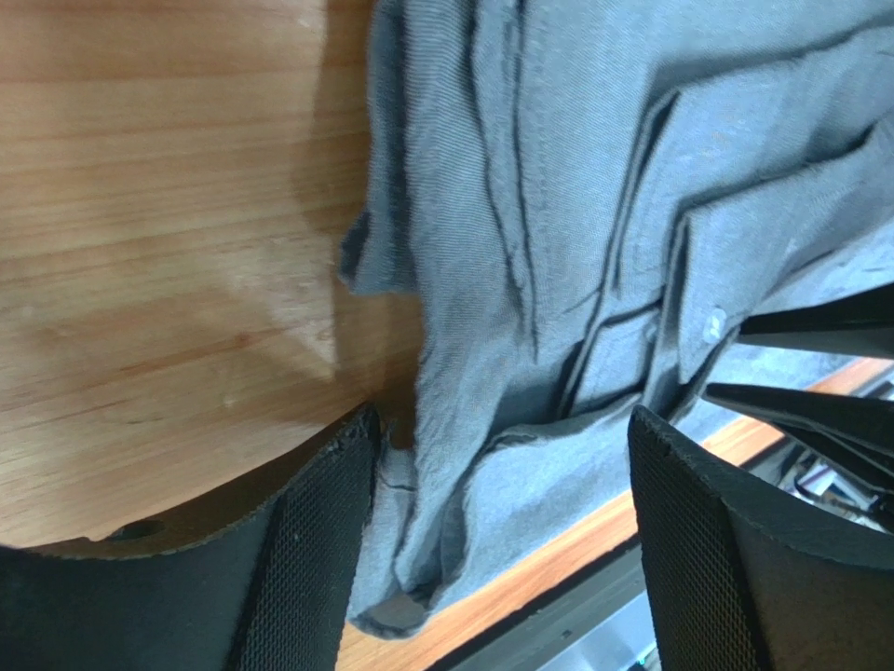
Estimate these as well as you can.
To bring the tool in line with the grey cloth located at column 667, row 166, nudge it right.
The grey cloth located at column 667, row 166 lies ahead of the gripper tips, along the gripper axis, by 0.041 meters.
